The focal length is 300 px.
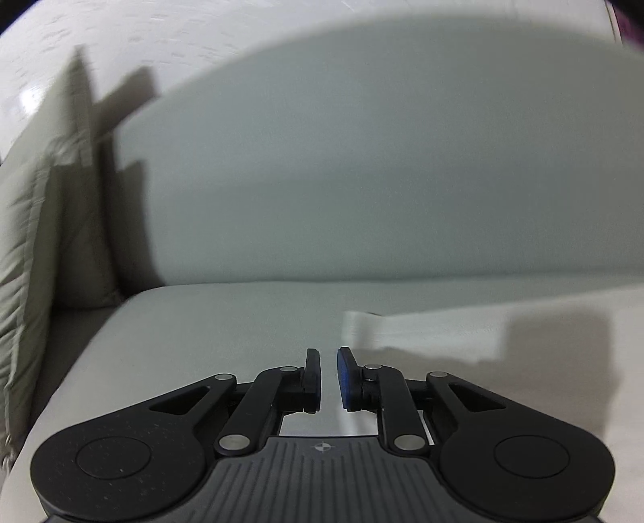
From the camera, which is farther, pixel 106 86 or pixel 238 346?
pixel 106 86

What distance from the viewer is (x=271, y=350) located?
0.219 meters

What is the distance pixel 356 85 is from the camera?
0.711 ft

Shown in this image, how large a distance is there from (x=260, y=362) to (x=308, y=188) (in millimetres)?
168

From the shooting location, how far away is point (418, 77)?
197mm

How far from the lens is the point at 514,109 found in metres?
0.181

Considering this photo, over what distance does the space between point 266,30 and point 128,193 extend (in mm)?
307

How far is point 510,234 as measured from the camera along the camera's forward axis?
23.4cm

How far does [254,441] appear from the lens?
61mm

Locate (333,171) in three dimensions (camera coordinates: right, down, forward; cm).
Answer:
(0.4, -10.7, 26.4)

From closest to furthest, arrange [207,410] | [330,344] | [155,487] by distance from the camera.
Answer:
1. [155,487]
2. [207,410]
3. [330,344]

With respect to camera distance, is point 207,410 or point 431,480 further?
point 207,410

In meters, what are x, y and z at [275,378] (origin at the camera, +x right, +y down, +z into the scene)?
(-0.017, 0.030, 0.096)

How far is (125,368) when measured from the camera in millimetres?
242

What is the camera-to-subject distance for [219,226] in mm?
333

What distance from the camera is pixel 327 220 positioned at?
28.9cm

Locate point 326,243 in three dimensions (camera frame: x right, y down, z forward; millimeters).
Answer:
(-2, -44, 301)

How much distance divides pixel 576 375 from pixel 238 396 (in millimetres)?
186

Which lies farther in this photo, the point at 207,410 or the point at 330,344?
the point at 330,344

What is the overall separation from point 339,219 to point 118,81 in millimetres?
570

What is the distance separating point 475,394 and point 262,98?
0.291 metres

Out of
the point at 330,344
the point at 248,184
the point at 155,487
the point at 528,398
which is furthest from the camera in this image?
the point at 248,184

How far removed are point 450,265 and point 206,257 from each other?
0.285 metres
